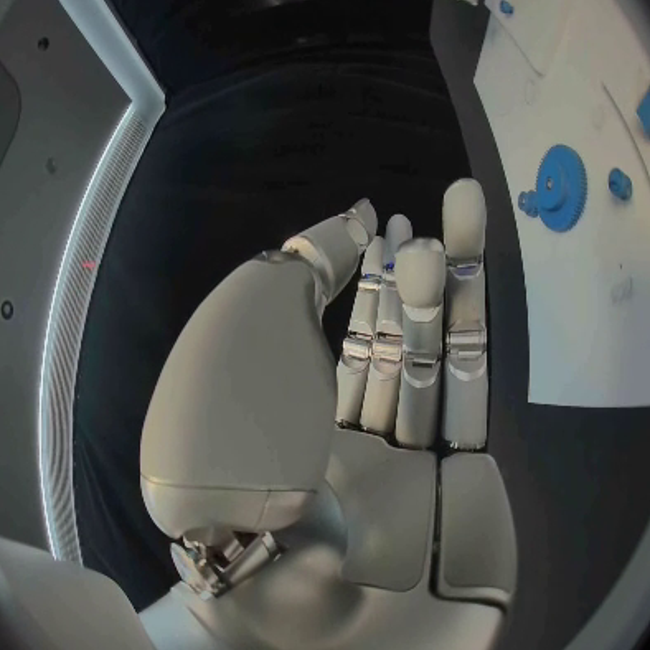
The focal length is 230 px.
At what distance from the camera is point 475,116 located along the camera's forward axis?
0.875 ft

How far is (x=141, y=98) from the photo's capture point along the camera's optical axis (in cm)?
74.0

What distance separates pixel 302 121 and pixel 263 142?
161mm

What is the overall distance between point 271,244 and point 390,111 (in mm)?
574

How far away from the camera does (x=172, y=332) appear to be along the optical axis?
687mm

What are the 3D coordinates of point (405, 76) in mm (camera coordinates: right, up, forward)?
(333, 784, 639)

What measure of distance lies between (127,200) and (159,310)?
64.1 centimetres

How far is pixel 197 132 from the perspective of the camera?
30.33 inches

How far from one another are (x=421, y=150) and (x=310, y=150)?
14.58 inches

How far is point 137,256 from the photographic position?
756 mm

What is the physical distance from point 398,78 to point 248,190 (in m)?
0.698

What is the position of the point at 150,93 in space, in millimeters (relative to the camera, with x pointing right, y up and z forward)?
(-1029, 1070, 772)

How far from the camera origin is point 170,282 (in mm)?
708

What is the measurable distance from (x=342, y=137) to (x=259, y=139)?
0.314m

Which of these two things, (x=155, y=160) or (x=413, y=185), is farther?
(x=155, y=160)

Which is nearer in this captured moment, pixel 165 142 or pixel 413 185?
pixel 413 185

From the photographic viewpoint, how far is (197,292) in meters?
0.683

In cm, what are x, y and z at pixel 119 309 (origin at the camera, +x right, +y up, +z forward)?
(-91.2, 3.3, 74.2)

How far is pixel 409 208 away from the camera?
23.17 inches

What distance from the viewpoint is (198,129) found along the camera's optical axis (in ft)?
2.530
